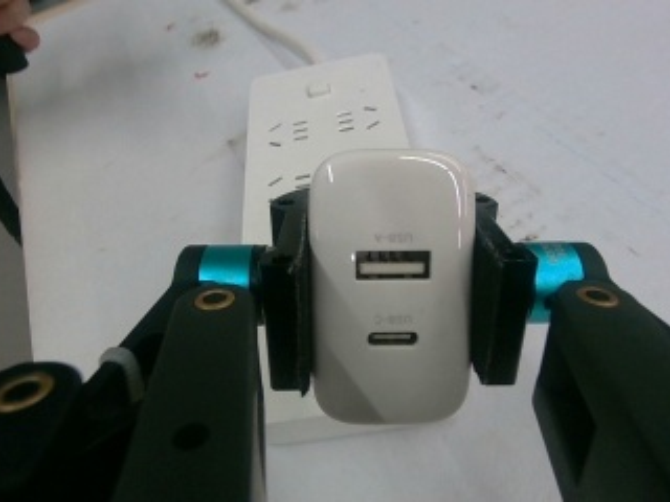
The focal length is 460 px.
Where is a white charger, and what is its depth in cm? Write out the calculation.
Position in the image: (390, 195)
Opposite edges: (391, 151), (391, 423)
Span in pixels = 423 - 151 = 272 px
Physical span ≈ 5.8 cm
Distance from the camera = focal length · physical span / span in pixels = 460 · 5.8 / 272 = 9.8 cm
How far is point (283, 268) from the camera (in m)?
0.082
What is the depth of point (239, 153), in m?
0.293
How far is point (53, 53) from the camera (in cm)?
41.6
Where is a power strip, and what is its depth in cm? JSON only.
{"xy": [325, 111], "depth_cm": 25.6}
